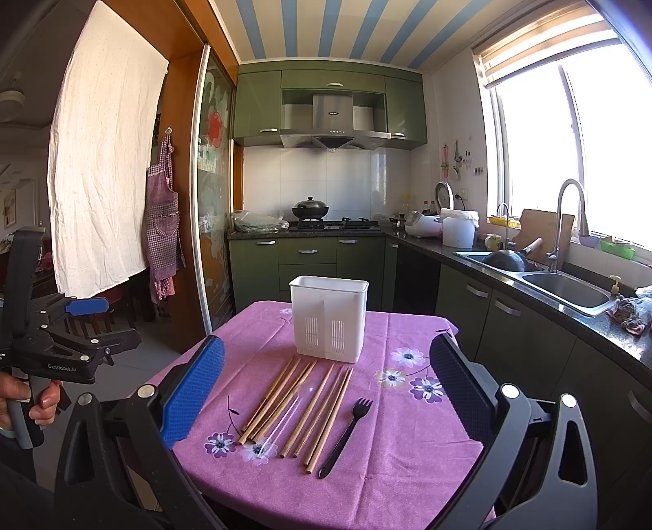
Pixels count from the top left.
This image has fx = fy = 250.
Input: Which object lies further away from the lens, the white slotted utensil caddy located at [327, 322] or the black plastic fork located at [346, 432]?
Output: My answer is the white slotted utensil caddy.
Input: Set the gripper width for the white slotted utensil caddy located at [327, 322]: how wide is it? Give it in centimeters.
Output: Best guess: 14.1 cm.
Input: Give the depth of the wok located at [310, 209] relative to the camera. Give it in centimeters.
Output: 208.9 cm from the camera.
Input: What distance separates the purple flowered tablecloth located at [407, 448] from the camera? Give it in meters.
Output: The purple flowered tablecloth located at [407, 448] sits about 0.270 m away.
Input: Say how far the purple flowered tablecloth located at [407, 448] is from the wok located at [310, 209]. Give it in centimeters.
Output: Best guess: 198.1 cm.
